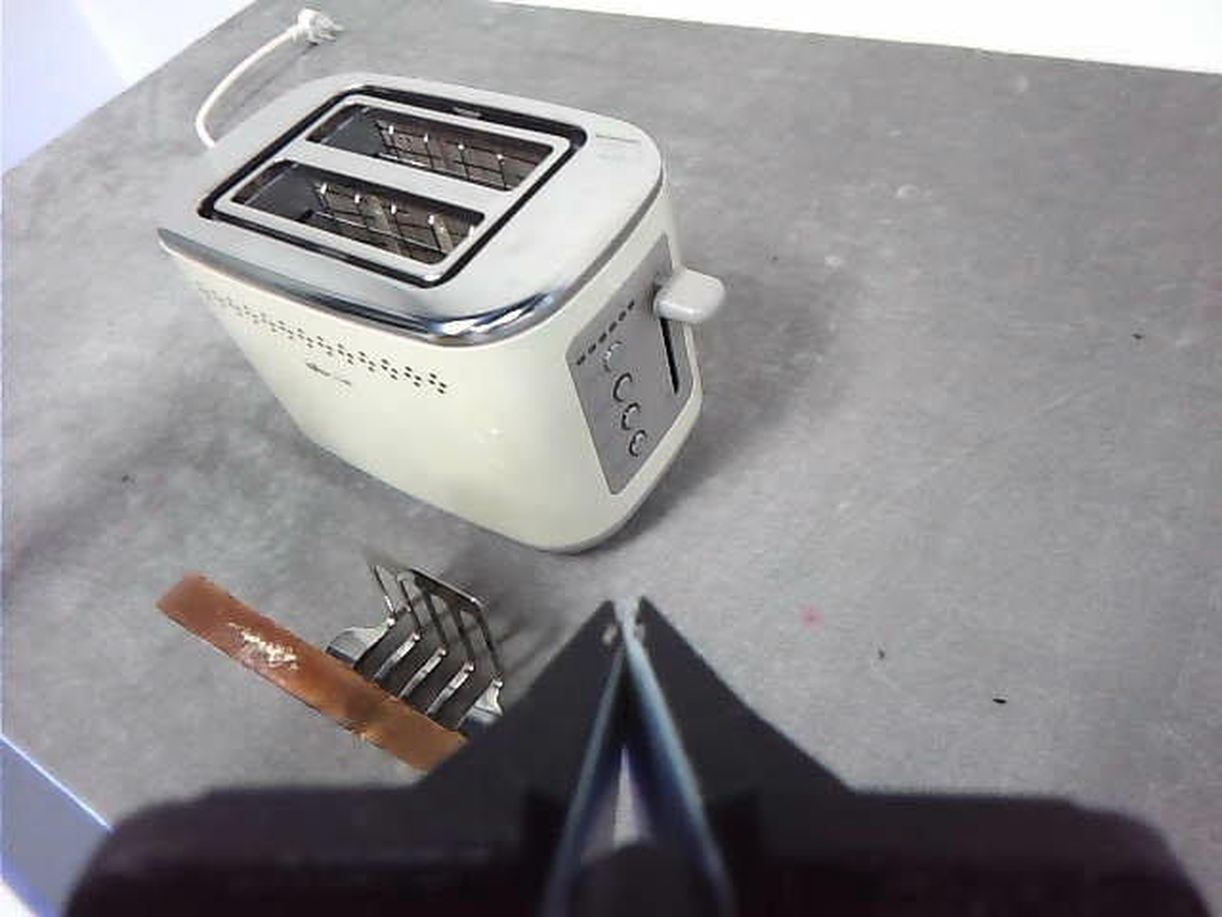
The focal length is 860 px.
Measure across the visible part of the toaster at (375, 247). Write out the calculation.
Physical span ≈ 28.2 cm
Edge pixels: (190, 168), (699, 386)
Apparent span = √((699 - 190)² + (386 - 168)²) = 554 px
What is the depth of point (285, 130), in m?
0.440
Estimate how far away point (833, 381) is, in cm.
51.2
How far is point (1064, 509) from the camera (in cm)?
43.4
